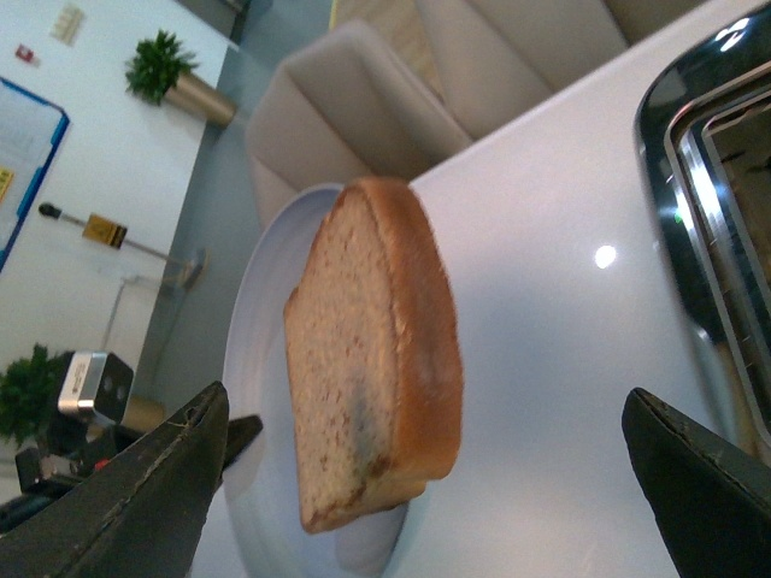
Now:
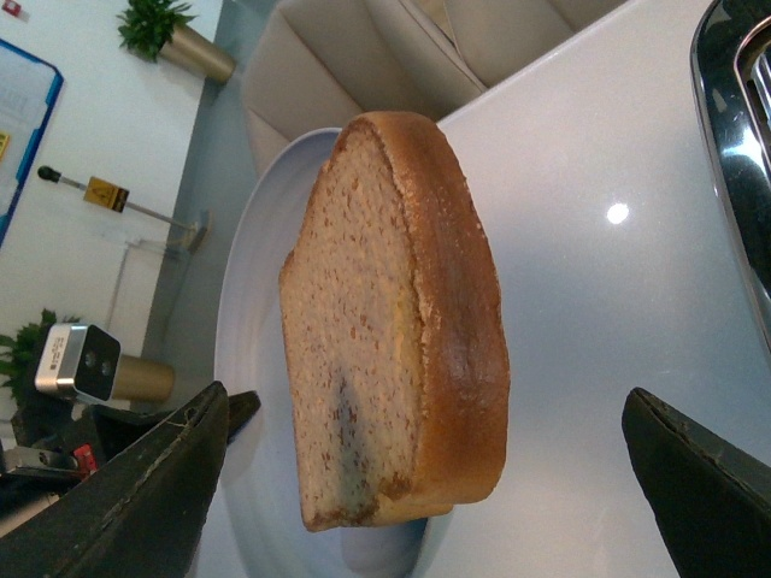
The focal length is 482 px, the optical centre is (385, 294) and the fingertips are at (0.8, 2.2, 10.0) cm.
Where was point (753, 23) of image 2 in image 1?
[680, 106]
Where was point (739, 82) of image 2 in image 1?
[672, 152]
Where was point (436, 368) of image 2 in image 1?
[407, 370]
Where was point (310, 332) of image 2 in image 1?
[311, 356]
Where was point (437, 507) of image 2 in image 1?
[413, 486]
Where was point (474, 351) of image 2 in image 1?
[435, 358]
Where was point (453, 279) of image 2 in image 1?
[421, 306]
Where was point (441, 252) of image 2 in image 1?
[412, 286]
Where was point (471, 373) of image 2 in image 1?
[434, 374]
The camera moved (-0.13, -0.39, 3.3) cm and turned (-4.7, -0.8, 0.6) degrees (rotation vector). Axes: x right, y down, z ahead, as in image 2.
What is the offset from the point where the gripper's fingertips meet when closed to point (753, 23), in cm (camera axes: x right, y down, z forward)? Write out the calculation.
Match in image 1: (680, 106)
Lens distortion: small
With the camera's turn undone = (680, 106) rotated by (4.7, 0.8, -0.6) degrees = (698, 54)
Parallax in x = 698 - 753 = -55 px
Pixels from centre = 698 - 385 = 313 px
Depth = (focal length * move right - pixels from centre * move ahead) / parallax = (482 * (-0.13) - 313 * 3.3) / (-55) = (-62.66 - 1032.9) / (-55) = -1095.56 / (-55) = 19.9 cm
Right of the camera ~ 15.4 cm
Down from the camera ~ -11.4 cm
Offset = (right, down, depth) - fingertips = (15.4, -11.4, 19.9) - (0.8, 2.2, 10.0) = (14.6, -13.6, 9.9) cm
Would the fingertips close on that exact spot? no
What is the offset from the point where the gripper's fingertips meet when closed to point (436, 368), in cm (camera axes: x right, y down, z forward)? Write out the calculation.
Match in image 1: (407, 370)
Lens distortion: small
With the camera's turn undone = (407, 370) rotated by (4.7, 0.8, -0.6) degrees = (414, 330)
Parallax in y = 330 - 368 = -38 px
Pixels from centre = 330 - 294 = 36 px
Depth = (focal length * move down - pixels from centre * move ahead) / parallax = (482 * (-0.39) - 36 * 3.3) / (-38) = (-187.98 - 118.8) / (-38) = -306.78 / (-38) = 8.1 cm
Right of the camera = (x - centre x) * depth / focal length = (436 - 385) * 8.1 / 482 = 0.9 cm
Down from the camera = (y - centre y) * depth / focal length = (368 - 294) * 8.1 / 482 = 1.2 cm
Offset = (right, down, depth) - fingertips = (0.9, 1.2, 8.1) - (0.8, 2.2, 10.0) = (0.1, -1.0, -1.9) cm
Would the fingertips close on that exact spot? no
